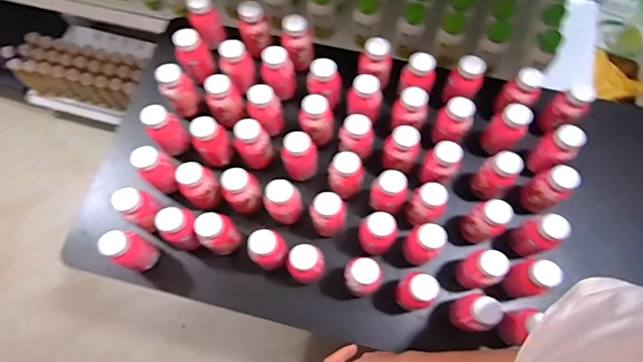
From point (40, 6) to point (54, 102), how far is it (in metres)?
0.619

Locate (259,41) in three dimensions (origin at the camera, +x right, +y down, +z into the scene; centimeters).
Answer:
(-13.0, -29.1, 88.0)

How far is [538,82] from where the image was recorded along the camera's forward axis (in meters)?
0.766

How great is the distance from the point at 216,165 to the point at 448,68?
52.8 centimetres

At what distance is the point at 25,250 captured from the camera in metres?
1.692

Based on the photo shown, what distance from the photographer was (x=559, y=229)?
673 mm

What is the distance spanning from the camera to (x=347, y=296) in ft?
2.484

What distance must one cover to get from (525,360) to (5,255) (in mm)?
1916

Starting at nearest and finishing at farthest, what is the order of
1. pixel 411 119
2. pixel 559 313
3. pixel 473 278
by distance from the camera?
1. pixel 559 313
2. pixel 473 278
3. pixel 411 119

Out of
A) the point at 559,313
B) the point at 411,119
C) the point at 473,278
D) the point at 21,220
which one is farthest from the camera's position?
the point at 21,220

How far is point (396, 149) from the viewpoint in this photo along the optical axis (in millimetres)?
756

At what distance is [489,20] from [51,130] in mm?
1768

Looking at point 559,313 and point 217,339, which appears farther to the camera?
point 217,339

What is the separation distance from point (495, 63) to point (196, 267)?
0.737 meters

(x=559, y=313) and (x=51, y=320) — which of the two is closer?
(x=559, y=313)

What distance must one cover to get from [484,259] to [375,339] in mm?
256

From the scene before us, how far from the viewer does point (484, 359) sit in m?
0.531

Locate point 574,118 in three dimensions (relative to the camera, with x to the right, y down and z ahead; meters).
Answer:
(0.476, -0.118, 0.793)

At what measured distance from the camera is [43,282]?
5.504 feet

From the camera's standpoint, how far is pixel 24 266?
66.32 inches

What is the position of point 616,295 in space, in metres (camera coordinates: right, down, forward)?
(0.316, 0.123, 0.451)

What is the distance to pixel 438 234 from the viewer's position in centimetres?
67.5

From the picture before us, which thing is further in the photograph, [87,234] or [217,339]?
[217,339]
